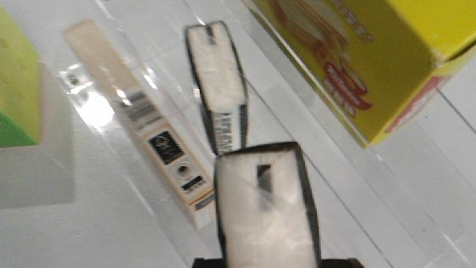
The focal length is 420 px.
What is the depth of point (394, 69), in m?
0.173
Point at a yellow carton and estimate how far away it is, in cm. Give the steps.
Pixel: (19, 65)
Opposite edges: (20, 30), (20, 145)
Span in pixels = 145 - 30 = 115 px
Physical span ≈ 9.5 cm
Distance = focal length · physical span / span in pixels = 420 · 9.5 / 115 = 34.7 cm
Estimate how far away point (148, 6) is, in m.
0.407
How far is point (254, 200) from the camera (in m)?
0.093
